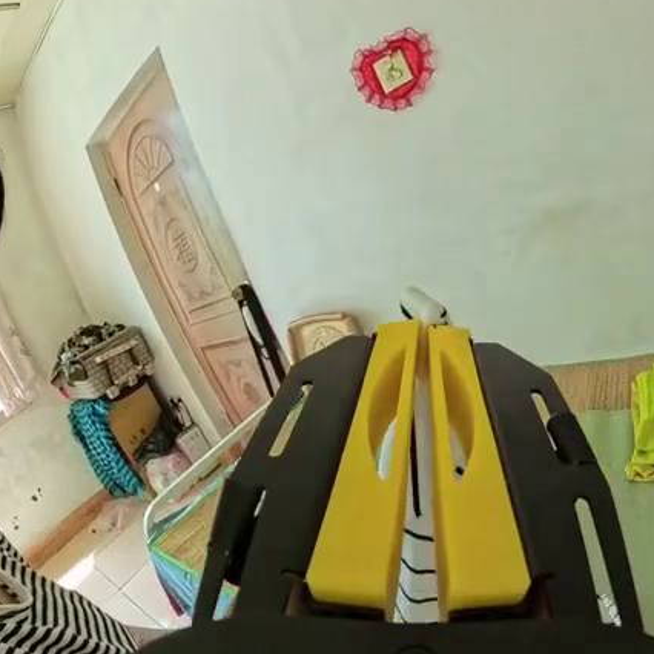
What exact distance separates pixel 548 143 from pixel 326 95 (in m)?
0.80

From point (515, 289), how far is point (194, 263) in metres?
1.82

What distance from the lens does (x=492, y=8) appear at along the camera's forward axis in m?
0.98

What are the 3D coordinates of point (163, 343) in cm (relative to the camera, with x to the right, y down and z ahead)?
(-112.4, 10.3, 289.5)

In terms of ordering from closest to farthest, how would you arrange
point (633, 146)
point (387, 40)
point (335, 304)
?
point (633, 146)
point (387, 40)
point (335, 304)

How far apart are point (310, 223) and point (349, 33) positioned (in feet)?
2.42

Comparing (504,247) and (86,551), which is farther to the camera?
(86,551)

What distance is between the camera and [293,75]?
147.8 centimetres

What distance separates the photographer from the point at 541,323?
130.1 cm

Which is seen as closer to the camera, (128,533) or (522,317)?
(522,317)

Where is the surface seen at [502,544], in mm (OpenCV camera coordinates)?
(27, 35, 60)

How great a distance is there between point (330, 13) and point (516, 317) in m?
1.24

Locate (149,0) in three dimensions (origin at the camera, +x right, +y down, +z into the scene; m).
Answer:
(-0.963, -1.592, 1.747)

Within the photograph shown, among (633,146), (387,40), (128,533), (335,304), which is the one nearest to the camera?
(633,146)

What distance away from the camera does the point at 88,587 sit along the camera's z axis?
2214mm

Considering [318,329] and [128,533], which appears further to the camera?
[128,533]

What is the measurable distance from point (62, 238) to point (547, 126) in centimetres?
359.3

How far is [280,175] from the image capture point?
172.0 centimetres

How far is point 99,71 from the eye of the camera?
86.07 inches

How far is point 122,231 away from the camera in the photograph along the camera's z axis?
269.6 cm

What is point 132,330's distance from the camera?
286.9 centimetres

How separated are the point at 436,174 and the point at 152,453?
2.54 m

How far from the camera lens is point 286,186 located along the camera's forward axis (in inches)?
67.77
